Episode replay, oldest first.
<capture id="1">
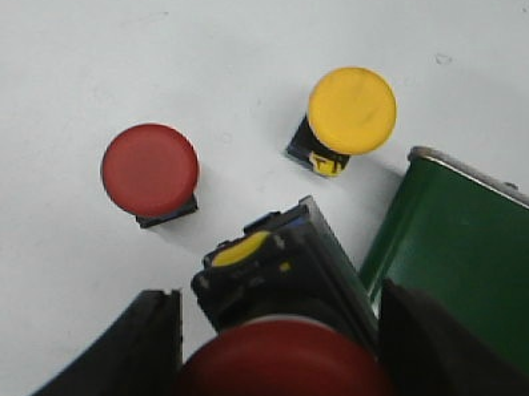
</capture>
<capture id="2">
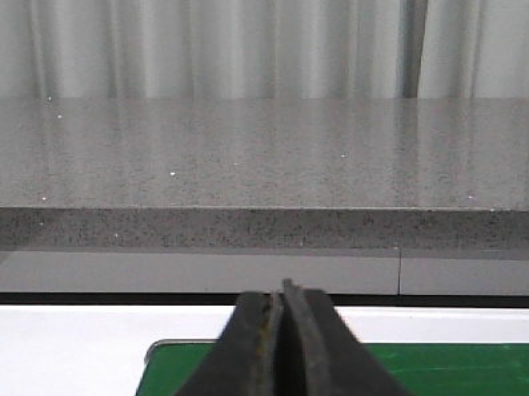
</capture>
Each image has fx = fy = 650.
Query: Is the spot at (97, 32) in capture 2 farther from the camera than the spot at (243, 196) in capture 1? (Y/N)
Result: Y
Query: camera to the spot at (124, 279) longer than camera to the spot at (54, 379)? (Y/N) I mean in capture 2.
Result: Y
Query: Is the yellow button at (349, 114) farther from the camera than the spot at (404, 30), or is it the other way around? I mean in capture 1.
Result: the spot at (404, 30)
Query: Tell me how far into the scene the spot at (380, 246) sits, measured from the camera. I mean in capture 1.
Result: 280 millimetres
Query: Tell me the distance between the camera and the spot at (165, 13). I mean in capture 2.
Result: 1031 millimetres
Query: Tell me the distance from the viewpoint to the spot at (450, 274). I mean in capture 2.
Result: 591 millimetres
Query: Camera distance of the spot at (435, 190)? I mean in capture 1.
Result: 278 millimetres
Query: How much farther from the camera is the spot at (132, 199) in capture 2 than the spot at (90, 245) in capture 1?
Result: 274 millimetres
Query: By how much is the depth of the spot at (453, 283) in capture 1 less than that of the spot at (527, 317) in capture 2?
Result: 299 millimetres
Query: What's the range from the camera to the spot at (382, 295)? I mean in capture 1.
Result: 119 millimetres
